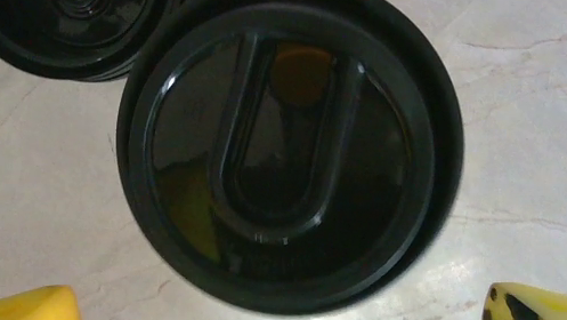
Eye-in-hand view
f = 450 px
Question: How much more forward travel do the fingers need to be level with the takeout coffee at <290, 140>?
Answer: 2.2 centimetres

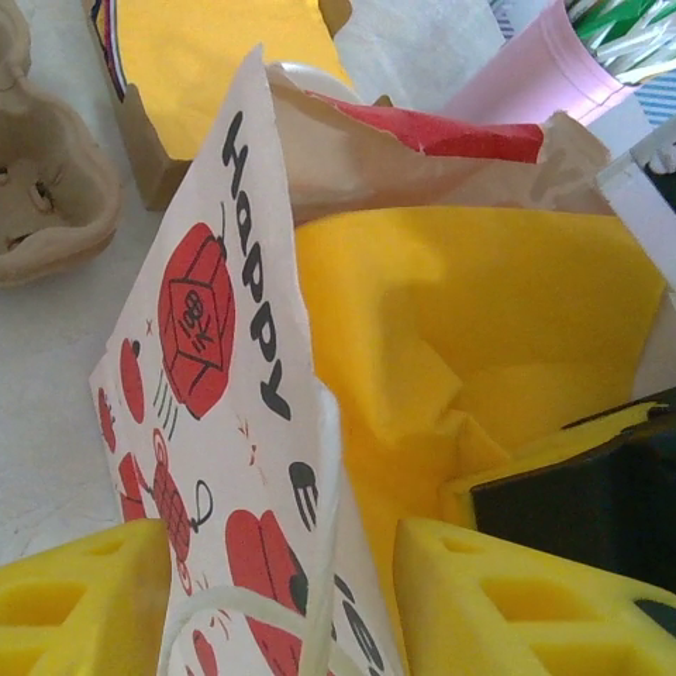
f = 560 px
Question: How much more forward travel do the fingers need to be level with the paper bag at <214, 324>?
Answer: 6.4 centimetres

